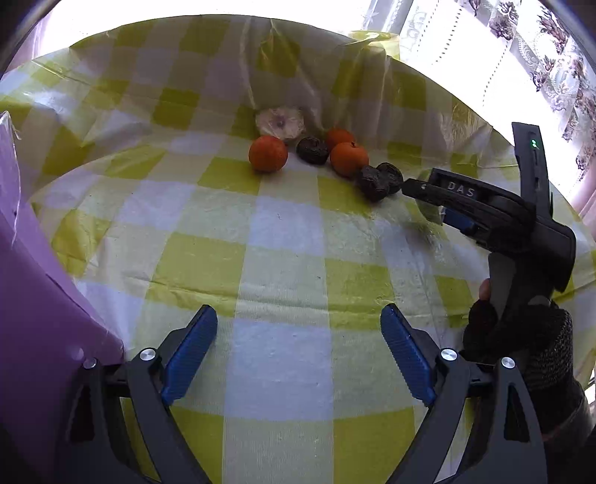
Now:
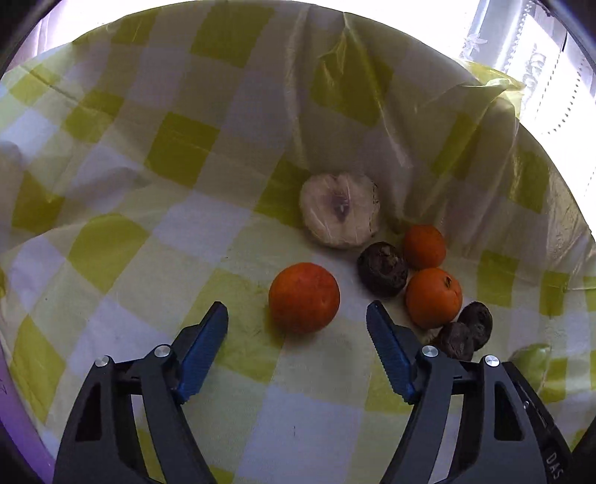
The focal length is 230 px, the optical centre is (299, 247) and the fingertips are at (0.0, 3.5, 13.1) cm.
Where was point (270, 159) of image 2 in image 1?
[233, 106]
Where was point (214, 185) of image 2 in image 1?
[200, 126]
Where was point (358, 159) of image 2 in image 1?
[288, 98]
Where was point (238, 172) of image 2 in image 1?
[215, 116]
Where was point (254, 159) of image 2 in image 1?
[224, 107]
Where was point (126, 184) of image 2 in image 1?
[138, 132]
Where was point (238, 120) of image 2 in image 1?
[212, 86]
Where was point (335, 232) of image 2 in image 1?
[280, 135]
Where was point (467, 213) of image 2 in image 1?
[366, 119]
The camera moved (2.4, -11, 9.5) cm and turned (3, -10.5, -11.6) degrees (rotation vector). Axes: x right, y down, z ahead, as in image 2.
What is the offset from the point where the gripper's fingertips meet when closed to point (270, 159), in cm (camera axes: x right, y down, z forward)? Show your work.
Match in image 1: (233, 106)
Lens distortion: too large to triangulate
Estimated depth ≈ 18.0 cm
Right of the camera ≈ -2.4 cm
Down from the camera ≈ -7.3 cm
From the fingertips = (right, down, depth) - fingertips = (-2.4, -7.3, 18.0) - (0.0, 3.5, 13.1) = (-2.4, -10.8, 4.9) cm
Between the fingers? no
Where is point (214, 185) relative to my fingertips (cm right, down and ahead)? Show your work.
Match in image 1: (200, 126)
Lens distortion: too large to triangulate
Estimated depth ≈ 17.9 cm
Right of the camera ≈ -7.1 cm
Down from the camera ≈ -5.1 cm
From the fingertips = (right, down, depth) - fingertips = (-7.1, -5.1, 17.9) - (0.0, 3.5, 13.1) = (-7.1, -8.6, 4.8) cm
Between the fingers? no
